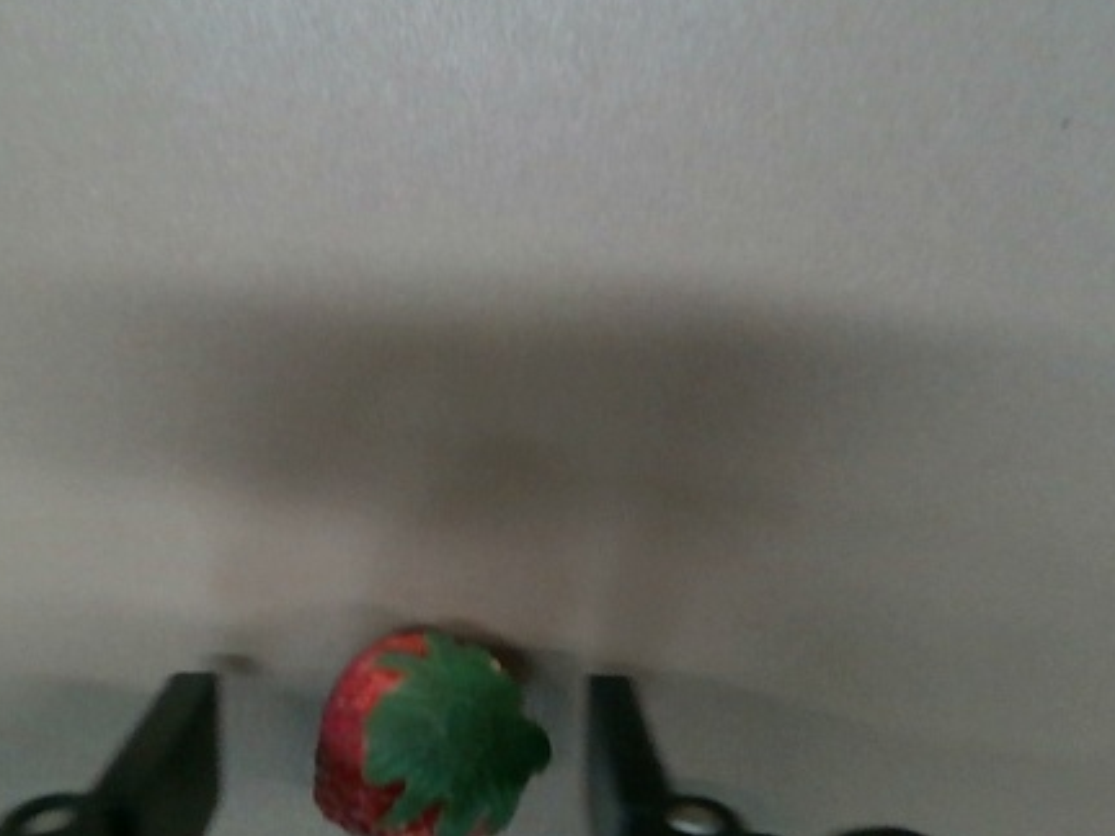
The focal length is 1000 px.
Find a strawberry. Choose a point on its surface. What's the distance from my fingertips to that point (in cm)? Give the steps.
Where the fingertips would meet: at (399, 724), depth ≈ 16.4 cm
Strawberry: at (429, 746), depth ≈ 14.0 cm
Ahead = object depth - fingertip depth = 14.0 - 16.4 = -2.4 cm
Right of the fingertips ≈ 0.6 cm
Down from the fingertips ≈ -0.6 cm
Distance = √(ahead² + right² + down²) = √((-2.4)² + 0.6² + (-0.6)²) = 2.5 cm
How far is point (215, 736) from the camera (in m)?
0.158
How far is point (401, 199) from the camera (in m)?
0.142
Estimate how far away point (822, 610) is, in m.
0.151
